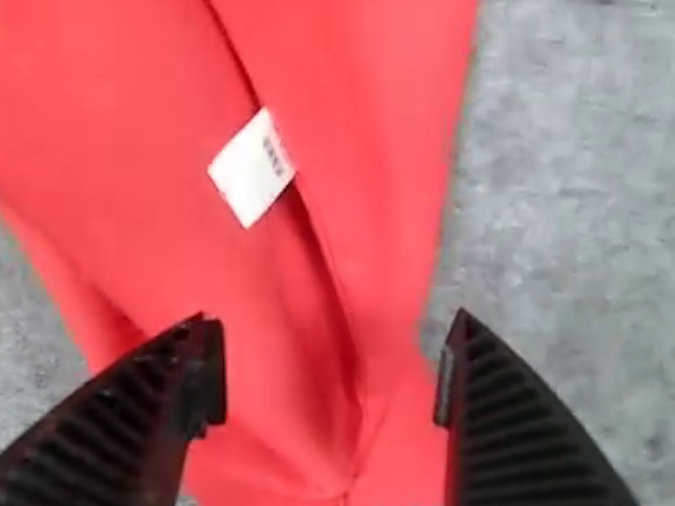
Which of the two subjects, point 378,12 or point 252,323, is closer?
point 378,12

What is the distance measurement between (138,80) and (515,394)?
0.321ft

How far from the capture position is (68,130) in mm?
163

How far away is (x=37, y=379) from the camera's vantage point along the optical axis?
0.210 m

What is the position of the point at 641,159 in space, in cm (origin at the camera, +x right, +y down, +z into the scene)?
(6.6, -2.1, 17.8)

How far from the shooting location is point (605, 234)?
18.8cm

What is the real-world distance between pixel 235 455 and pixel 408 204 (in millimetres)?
86

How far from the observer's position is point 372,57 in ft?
0.536

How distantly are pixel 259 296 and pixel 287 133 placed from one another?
0.042m

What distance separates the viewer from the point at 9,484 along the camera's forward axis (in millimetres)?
90

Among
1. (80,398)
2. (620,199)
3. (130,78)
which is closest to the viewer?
(80,398)

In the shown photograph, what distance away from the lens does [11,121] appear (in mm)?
161

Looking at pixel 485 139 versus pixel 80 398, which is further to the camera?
pixel 485 139

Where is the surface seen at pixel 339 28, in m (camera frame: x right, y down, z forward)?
(0.000, -0.046, 0.161)

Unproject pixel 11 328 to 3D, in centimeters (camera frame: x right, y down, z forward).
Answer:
(-8.6, 2.0, 20.2)

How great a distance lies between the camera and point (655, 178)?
18.1 centimetres

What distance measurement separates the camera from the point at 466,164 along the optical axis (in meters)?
0.178

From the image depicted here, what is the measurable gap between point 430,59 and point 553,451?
0.297 feet

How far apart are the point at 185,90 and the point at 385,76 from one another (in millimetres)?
42

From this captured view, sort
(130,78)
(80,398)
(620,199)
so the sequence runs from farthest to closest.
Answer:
(620,199)
(130,78)
(80,398)

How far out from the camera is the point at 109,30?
15.3cm

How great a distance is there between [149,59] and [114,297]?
6.0 cm
